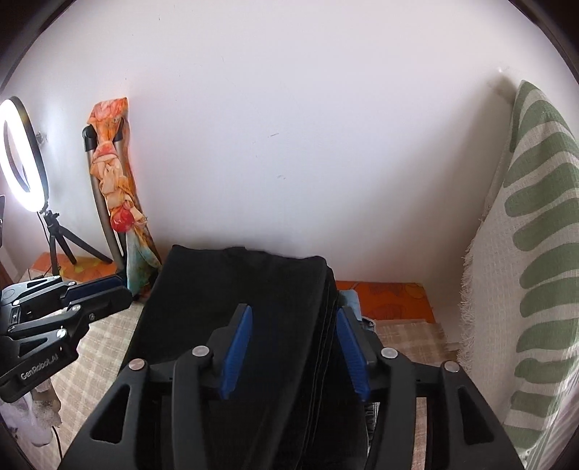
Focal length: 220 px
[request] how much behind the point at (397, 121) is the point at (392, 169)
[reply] About 40 mm
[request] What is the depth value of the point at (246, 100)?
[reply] About 202 mm
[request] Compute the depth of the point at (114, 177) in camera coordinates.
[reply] About 195 mm
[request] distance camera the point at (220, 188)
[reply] About 277 mm
